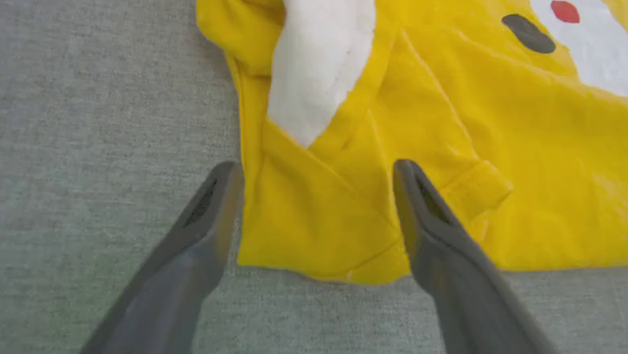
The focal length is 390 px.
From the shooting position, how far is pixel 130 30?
135 millimetres

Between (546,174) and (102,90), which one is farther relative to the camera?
(546,174)

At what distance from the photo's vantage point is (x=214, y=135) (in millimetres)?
130

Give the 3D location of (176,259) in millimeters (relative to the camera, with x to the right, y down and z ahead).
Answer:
(-27, 16, 77)

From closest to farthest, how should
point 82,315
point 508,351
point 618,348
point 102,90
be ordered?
point 508,351 < point 82,315 < point 102,90 < point 618,348

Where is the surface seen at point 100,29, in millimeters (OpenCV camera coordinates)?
(-76, -53, 132)

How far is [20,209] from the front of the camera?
0.107 m

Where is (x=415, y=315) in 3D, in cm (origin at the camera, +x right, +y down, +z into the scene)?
(3.3, 4.4, 13.0)

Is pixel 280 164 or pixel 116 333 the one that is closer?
pixel 116 333

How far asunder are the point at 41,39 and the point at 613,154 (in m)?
0.233

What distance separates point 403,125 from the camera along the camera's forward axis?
0.123 m

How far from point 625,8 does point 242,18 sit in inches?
10.47

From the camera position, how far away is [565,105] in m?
0.164

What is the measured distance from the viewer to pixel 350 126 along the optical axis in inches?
4.24

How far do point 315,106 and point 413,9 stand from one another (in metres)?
0.103

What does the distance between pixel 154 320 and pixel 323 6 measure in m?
0.089

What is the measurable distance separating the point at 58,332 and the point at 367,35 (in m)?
0.116

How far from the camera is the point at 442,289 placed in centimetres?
7.9

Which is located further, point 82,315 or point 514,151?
point 514,151

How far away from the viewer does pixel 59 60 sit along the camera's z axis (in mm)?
124

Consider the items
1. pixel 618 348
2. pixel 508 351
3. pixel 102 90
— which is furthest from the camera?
pixel 618 348

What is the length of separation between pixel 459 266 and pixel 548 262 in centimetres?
9.0

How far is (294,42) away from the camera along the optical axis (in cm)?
10.6
